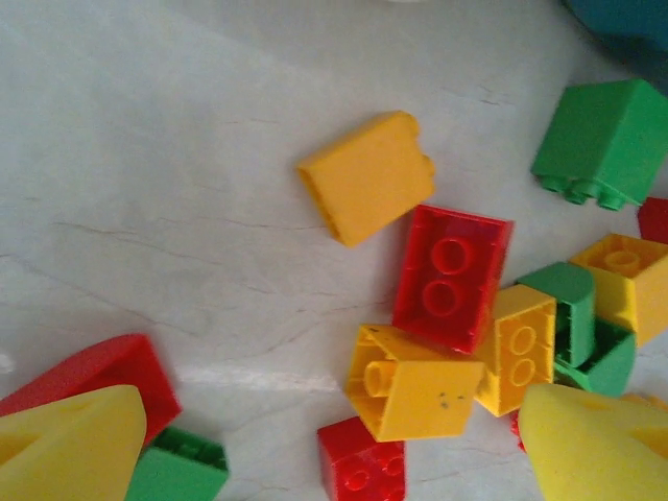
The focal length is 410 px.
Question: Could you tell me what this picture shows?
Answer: Colourful plastic building blocks lie scattered on a light surface, with two yellow gripper fingers reaching in from the bottom corners.

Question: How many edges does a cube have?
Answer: Twelve edges

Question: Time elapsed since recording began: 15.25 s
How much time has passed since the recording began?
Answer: 15.25 seconds have passed since the recording began.

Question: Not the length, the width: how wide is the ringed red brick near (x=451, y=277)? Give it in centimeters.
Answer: 3.4 cm

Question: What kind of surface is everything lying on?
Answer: A pale, marbled surface with thin dark veins

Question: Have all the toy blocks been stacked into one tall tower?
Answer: No, they are scattered about loosely.

